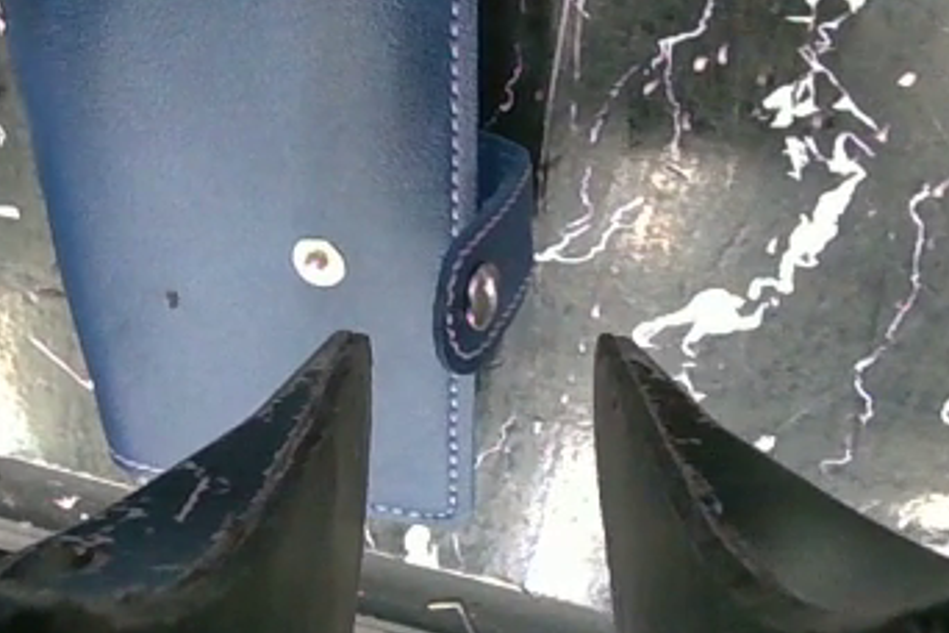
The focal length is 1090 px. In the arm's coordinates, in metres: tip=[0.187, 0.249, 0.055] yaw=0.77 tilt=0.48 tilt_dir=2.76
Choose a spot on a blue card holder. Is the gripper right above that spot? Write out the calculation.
Blue card holder: pixel (245, 45)
Spot straight below the gripper: (518, 289)
Gap right in the image ≈ -0.041 m
Gap up in the image ≈ 0.037 m
Image right, in the arm's axes = (cos(yaw), sin(yaw)) = (cos(0.77), sin(0.77)) = (0.718, 0.696)
Image up, in the arm's axes = (-sin(yaw), cos(yaw)) = (-0.696, 0.718)
Move = gap right · image right + gap up · image up = -0.041 · (0.718, 0.696) + 0.037 · (-0.696, 0.718) = (-0.055, -0.002) m
New position = tip + move = (0.187, 0.249) + (-0.055, -0.002) = (0.132, 0.247) m
Distance to move = √((-0.055)² + (-0.002)²) = 0.055 m
Lined up (within 0.02 m)? 0.055 ≥ 0.02, so no
